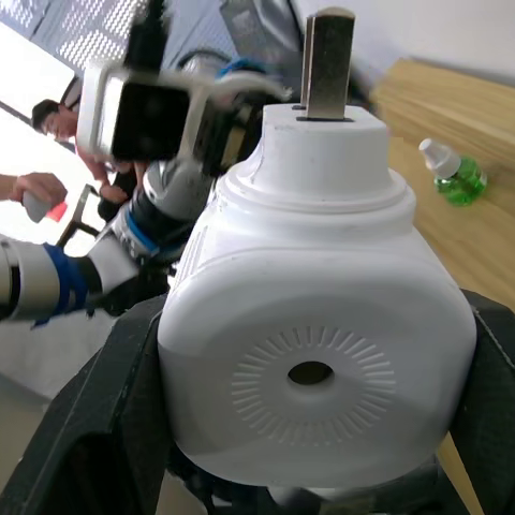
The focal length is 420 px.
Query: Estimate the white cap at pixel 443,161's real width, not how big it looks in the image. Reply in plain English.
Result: 27 millimetres
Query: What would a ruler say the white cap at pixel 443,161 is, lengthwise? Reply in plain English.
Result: Looks like 44 millimetres.
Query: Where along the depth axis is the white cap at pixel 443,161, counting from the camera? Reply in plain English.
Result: I'd estimate 396 millimetres.
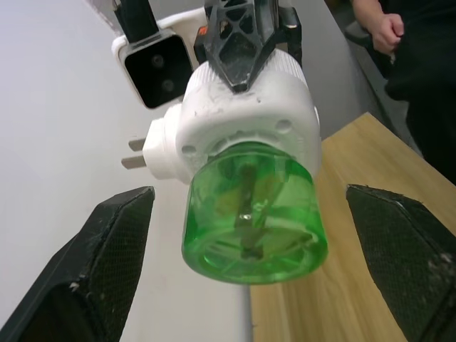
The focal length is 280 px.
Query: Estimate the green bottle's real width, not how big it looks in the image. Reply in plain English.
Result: 42 millimetres
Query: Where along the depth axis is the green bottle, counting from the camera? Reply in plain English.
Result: I'd estimate 79 millimetres.
